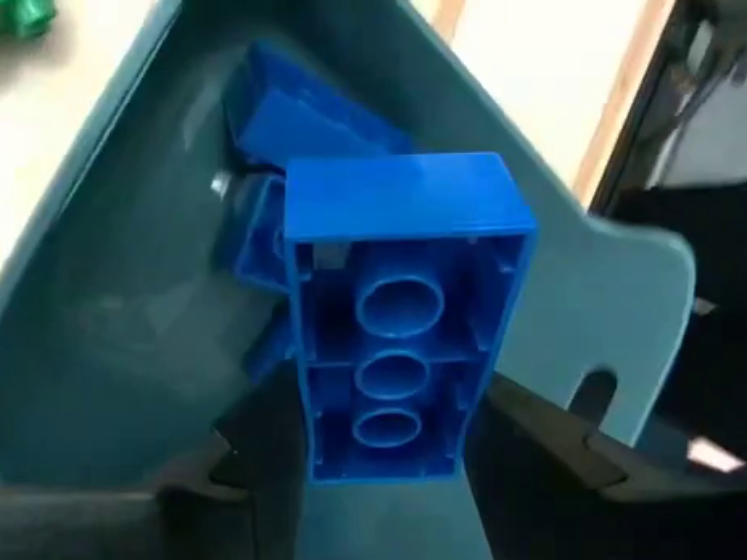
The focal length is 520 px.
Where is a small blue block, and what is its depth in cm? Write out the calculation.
Location: (250, 250)
Edge pixels: (248, 176), (253, 284)
Span in pixels = sqrt((253 - 248)^2 + (284 - 176)^2) = 108 px
True span: about 3.4 cm
Distance from the camera = focal length * true span / span in pixels = 520 * 3.4 / 108 = 16.4 cm
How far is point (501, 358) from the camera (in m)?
0.231
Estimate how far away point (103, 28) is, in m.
0.145
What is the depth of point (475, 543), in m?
0.195
